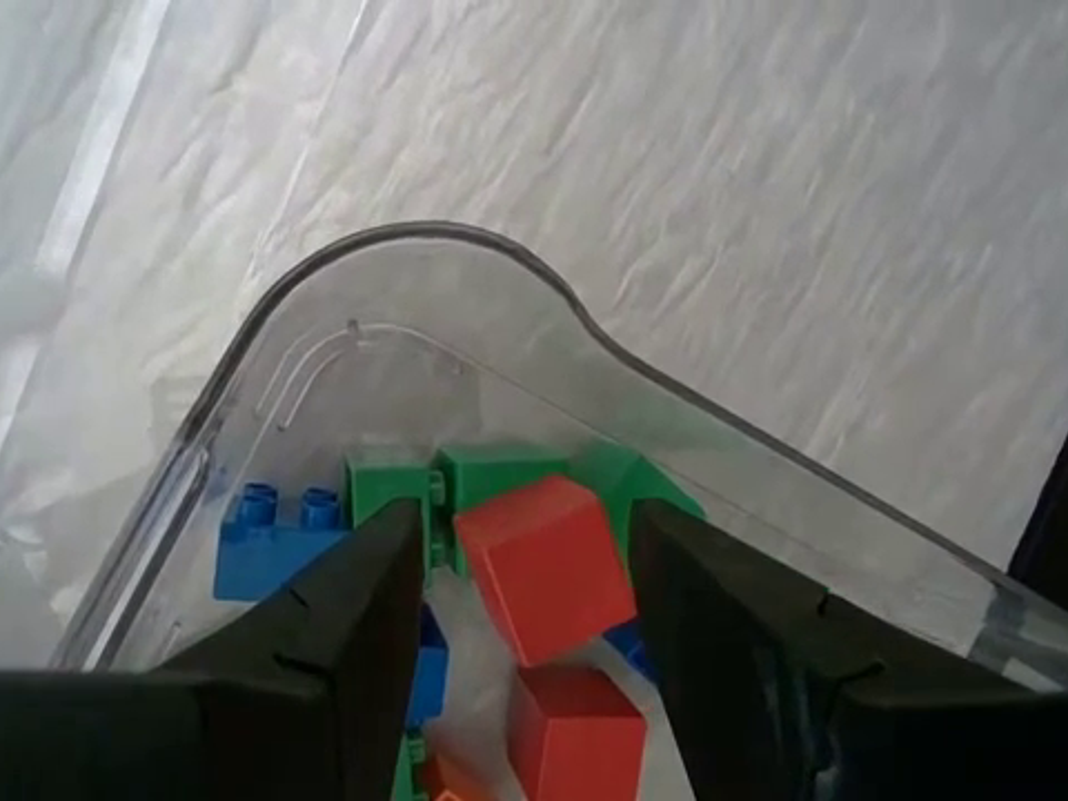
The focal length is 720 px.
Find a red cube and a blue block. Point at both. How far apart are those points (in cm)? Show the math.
Red cube: at (537, 537), depth: about 17.0 cm
Blue block: at (270, 548), depth: about 17.5 cm
Difference in the image plane: about 6.4 cm
Depth difference = 17.5 - 17.0 = 0.5 cm
Straight-line distance = sqrt(difference in the image plane^2 + depth difference^2) = sqrt(6.4^2 + 0.5^2) = 6.4 cm
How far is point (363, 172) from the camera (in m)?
0.21
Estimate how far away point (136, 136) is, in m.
0.20
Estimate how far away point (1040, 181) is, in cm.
25.0
